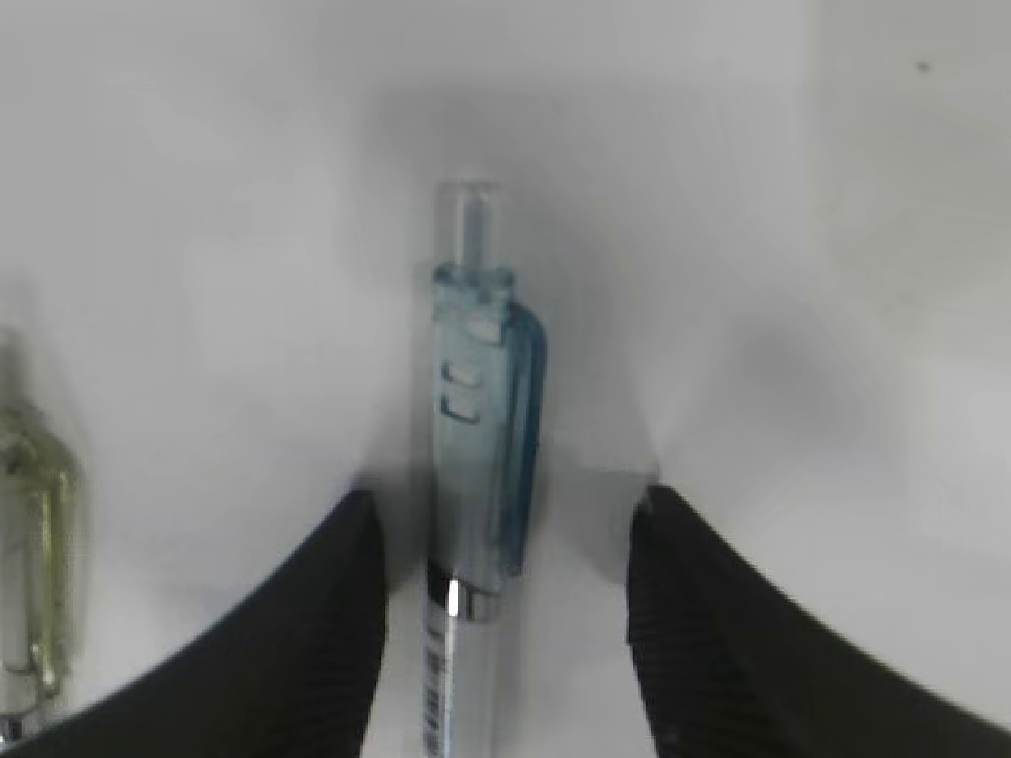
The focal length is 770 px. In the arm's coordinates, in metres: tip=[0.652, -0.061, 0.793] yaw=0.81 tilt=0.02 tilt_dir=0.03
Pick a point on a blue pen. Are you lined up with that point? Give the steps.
Blue pen: at (471, 523)
Where the gripper would land: (501, 511)
Error right in the picture ≈ -0.005 m
Error up in the picture ≈ 0.005 m
Picture right, in the arm's axes = (cos(yaw), sin(yaw)) = (cos(0.81), sin(0.81)) = (0.689, 0.724)
Picture up, in the arm's axes = (-sin(yaw), cos(yaw)) = (-0.724, 0.689)
Move = error right · picture right + error up · picture up = -0.005 · (0.689, 0.724) + 0.005 · (-0.724, 0.689) = (-0.007, 0.000) m
New position = tip + move = (0.652, -0.061) + (-0.007, 0.000) = (0.645, -0.061) m
Length of the move = √((-0.007)² + 0.000²) = 0.007 m
Lined up (within 0.02 m)? 0.007 < 0.02, so yes
